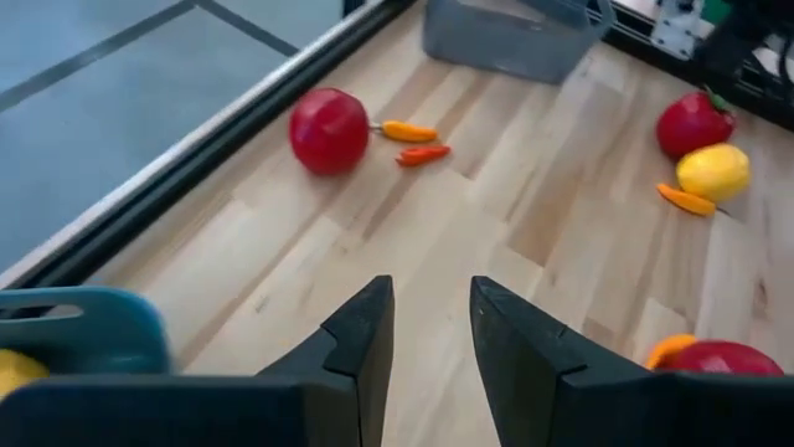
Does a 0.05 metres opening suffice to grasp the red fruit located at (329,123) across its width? Nope
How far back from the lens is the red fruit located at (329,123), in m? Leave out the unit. 0.310
